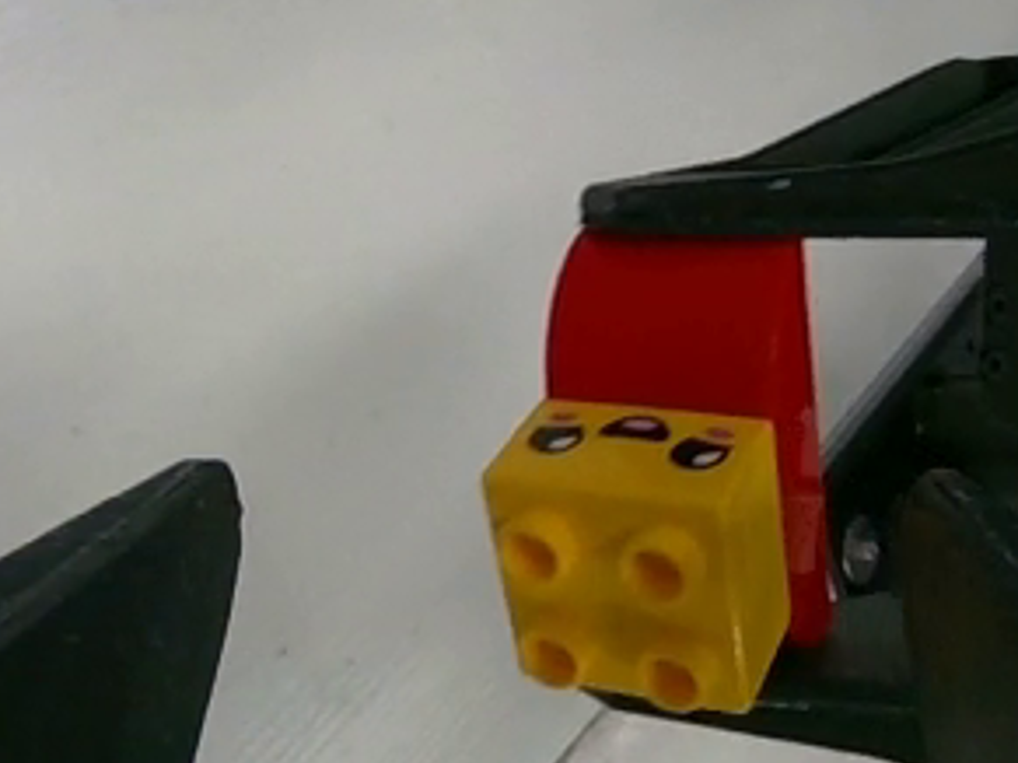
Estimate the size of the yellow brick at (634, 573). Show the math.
Real span ≈ 3.5 cm
Opposite edges: (634, 407), (634, 694)
Span in the image = 694 - 407 = 287 px
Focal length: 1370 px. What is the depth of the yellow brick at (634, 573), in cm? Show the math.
Distance = focal length * real span / span in the image = 1370 * 3.5 / 287 = 16.7 cm
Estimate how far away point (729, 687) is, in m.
0.163
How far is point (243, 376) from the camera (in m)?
0.365
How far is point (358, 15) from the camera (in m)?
0.392
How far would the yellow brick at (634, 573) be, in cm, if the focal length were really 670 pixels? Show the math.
Distance = focal length * real span / span in the image = 670 * 3.5 / 287 = 8.2 cm
